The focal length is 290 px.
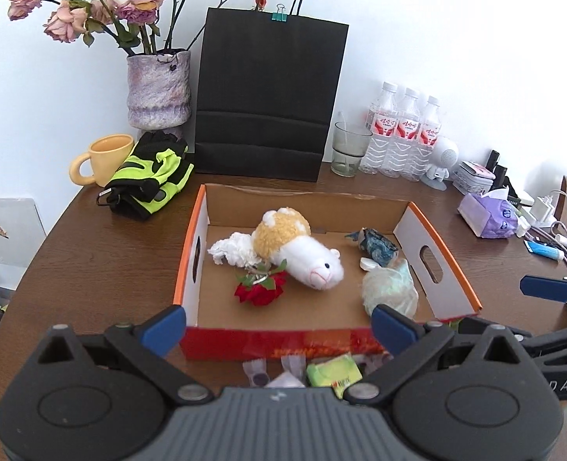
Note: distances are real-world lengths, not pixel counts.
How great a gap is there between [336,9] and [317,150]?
0.320 meters

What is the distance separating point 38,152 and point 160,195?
1.730 ft

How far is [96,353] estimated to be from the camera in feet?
0.250

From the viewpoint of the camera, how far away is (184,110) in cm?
50.5

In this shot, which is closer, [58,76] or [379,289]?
[379,289]

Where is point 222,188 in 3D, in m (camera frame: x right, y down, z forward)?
(-0.085, -0.058, 0.397)

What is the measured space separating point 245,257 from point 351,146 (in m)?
0.372

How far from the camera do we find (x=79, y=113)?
54.4 centimetres

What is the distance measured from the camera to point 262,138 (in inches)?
21.08

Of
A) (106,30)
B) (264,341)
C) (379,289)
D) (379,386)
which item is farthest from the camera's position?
(106,30)

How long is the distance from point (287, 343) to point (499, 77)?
2.817 feet

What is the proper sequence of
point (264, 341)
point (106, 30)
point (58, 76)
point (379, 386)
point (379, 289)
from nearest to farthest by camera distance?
point (379, 386) < point (264, 341) < point (379, 289) < point (106, 30) < point (58, 76)

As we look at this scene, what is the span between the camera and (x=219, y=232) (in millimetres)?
423

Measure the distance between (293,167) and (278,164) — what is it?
0.031 m

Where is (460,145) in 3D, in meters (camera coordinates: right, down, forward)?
(0.500, -0.242, 0.691)

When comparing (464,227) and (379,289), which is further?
(464,227)

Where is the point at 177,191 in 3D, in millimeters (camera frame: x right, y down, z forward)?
(-180, -67, 470)

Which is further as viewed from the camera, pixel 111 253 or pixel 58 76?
pixel 58 76

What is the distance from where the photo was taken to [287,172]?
1.895 ft

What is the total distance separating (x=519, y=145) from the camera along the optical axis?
69.6cm

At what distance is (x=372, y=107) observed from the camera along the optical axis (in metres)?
0.596

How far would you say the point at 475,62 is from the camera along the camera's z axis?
540 mm

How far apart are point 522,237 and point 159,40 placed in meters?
0.933
